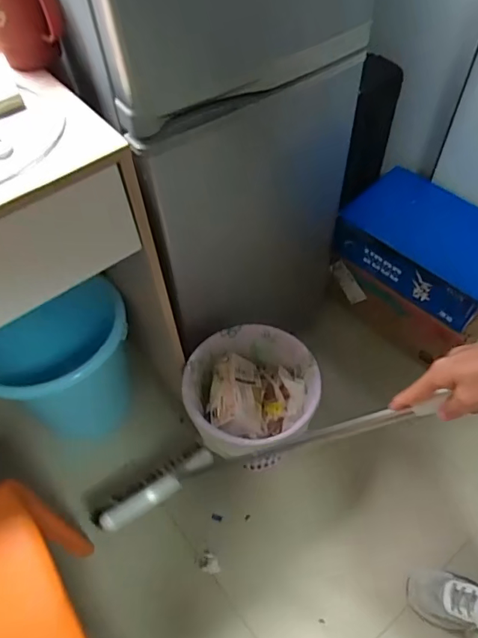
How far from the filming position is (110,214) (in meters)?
0.69

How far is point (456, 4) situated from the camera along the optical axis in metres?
1.04

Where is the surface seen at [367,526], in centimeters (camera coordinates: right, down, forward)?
(30.2, 49.2, 105.3)

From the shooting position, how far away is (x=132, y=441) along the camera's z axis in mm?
1186

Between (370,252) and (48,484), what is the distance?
1.01m

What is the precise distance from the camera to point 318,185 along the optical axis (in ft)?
3.70

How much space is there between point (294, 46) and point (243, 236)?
40.2 cm

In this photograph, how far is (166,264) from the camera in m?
0.92

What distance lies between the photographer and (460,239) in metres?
1.23

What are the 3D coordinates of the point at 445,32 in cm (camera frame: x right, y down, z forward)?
(46.3, -63.4, 108.9)

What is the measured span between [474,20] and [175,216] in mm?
801

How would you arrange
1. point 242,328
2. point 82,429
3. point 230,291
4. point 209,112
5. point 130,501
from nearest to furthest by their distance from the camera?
point 209,112 < point 130,501 < point 242,328 < point 82,429 < point 230,291

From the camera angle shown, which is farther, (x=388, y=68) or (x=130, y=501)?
(x=388, y=68)

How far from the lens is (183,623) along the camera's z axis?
0.89 meters

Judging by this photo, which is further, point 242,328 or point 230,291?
point 230,291

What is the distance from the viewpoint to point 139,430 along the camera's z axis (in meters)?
1.19

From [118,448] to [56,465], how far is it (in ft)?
0.53

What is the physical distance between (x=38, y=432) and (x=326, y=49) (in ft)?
3.25

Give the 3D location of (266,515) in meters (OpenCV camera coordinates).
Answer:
(0.063, 0.460, 1.054)

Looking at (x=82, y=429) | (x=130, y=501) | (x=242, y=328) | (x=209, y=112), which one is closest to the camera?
(x=209, y=112)

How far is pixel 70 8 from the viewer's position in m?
0.67

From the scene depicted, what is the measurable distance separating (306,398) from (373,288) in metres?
0.43

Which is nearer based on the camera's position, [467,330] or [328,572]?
[328,572]
